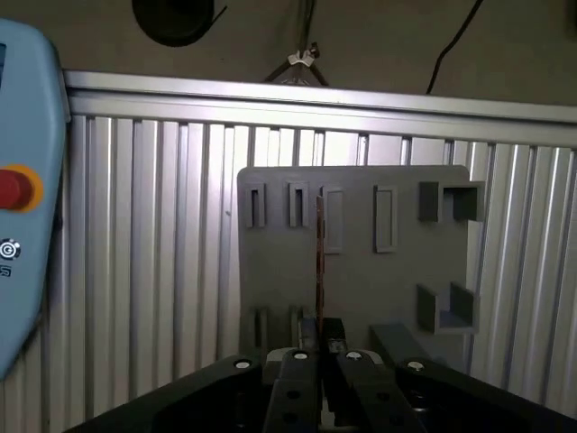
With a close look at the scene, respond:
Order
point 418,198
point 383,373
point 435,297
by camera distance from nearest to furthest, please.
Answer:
1. point 383,373
2. point 435,297
3. point 418,198

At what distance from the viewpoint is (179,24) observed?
1.031 m

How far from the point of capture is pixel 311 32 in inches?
42.75

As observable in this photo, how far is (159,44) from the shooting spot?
1.069 m

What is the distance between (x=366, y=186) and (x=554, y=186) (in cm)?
18.0

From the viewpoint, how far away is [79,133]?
303mm

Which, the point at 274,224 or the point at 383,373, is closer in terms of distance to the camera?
the point at 383,373

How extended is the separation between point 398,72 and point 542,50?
18.99 inches

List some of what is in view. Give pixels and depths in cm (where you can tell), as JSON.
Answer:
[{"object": "grey tray", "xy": [361, 280], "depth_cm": 32.0}, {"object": "ram", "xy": [319, 252]}, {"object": "red button", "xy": [22, 180], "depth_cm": 26.2}]

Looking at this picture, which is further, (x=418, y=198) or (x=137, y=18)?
(x=137, y=18)

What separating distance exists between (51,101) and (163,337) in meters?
0.217

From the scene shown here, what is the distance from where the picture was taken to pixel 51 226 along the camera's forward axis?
28.8 cm

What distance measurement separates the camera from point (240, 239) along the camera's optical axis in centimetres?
31.2

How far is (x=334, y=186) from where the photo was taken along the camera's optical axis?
0.306 m

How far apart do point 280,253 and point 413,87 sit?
100.7cm

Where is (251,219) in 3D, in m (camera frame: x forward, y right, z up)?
(0.303, -0.032, 0.001)

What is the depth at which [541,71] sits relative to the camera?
3.753 ft

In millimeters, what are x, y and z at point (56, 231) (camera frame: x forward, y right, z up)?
(310, -204, -10)
